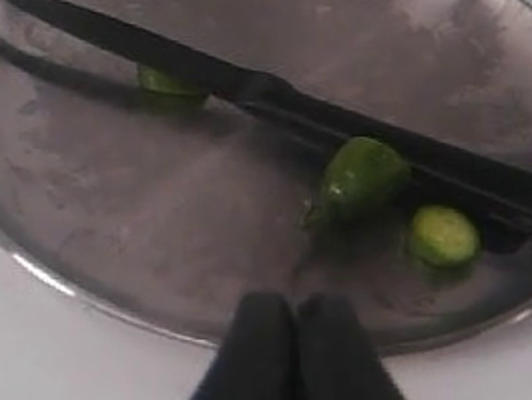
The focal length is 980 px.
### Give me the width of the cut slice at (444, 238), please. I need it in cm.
2

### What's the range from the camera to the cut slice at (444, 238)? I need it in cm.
33

